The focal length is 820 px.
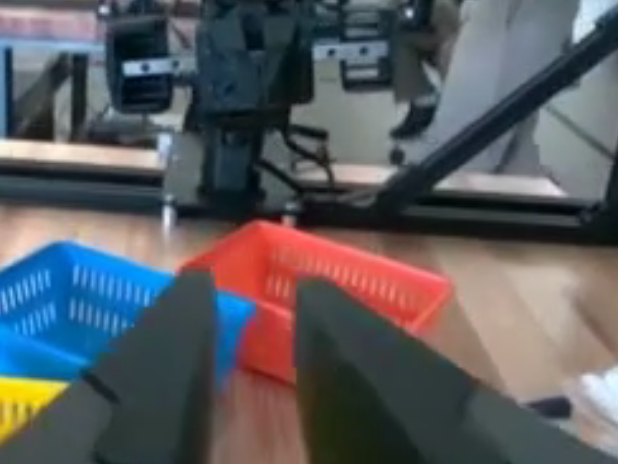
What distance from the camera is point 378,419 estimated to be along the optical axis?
0.246 ft

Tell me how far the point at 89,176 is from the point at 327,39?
32.3 cm

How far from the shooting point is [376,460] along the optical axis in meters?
0.077

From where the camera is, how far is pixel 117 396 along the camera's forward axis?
0.228 feet

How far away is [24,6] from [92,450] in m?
1.768

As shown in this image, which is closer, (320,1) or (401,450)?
(401,450)

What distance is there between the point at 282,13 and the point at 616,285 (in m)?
0.374

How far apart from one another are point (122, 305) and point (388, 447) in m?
0.466

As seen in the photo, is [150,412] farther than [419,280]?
No

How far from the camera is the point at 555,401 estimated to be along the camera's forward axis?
52.9 centimetres

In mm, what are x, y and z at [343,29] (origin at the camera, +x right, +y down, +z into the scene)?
(21, -133, 540)

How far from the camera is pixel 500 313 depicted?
0.646 meters

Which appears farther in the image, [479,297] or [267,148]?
[267,148]

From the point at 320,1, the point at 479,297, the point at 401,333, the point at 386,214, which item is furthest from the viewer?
the point at 386,214

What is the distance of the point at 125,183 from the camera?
77.0 cm

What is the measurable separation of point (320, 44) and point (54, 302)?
24.4 centimetres

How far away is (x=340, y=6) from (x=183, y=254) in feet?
0.784

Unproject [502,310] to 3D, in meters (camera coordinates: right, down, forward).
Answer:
(0.142, 0.058, 0.651)

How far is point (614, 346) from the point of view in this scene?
61.9 centimetres

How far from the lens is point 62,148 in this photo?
33.90 inches

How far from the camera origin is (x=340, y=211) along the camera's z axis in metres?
0.756

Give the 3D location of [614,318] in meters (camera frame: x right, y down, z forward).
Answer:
(0.224, 0.063, 0.661)

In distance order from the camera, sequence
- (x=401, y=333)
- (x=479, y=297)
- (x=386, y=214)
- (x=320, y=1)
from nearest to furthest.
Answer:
(x=401, y=333) < (x=320, y=1) < (x=479, y=297) < (x=386, y=214)
